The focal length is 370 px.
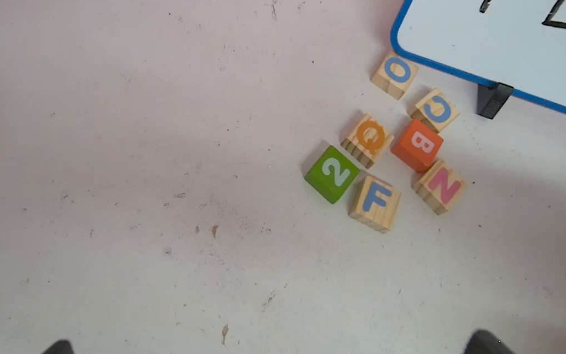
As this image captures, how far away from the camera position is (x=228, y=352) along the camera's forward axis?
249mm

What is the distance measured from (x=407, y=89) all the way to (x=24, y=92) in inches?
12.29

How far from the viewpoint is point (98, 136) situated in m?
0.272

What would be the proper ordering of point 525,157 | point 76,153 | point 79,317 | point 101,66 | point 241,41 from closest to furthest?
point 79,317 → point 76,153 → point 101,66 → point 241,41 → point 525,157

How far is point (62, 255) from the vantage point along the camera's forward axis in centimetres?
24.3

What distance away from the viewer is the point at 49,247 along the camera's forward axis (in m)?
0.243

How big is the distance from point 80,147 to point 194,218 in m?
0.099

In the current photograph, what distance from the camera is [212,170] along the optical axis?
0.283 meters

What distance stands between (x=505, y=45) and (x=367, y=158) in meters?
0.148

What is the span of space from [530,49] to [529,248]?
5.99 inches

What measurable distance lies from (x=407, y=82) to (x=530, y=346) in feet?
0.682

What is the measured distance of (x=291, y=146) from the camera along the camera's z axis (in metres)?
0.303

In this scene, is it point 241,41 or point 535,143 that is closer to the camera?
point 241,41

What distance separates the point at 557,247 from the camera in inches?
12.82

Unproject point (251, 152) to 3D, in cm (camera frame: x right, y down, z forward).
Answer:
(-2.6, -1.9, 29.4)

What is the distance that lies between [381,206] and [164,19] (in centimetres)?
23.5

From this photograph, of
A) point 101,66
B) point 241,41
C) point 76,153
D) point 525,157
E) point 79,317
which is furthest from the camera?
point 525,157

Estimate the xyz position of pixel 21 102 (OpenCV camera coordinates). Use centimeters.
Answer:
(-20.0, -5.4, 26.7)

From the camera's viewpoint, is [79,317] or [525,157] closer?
[79,317]

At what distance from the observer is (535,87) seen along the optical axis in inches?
13.28

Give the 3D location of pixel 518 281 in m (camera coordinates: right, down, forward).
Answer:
(0.180, 0.074, 0.309)

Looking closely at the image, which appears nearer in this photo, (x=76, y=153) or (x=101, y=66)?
(x=76, y=153)

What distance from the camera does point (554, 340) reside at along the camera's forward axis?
0.299 meters
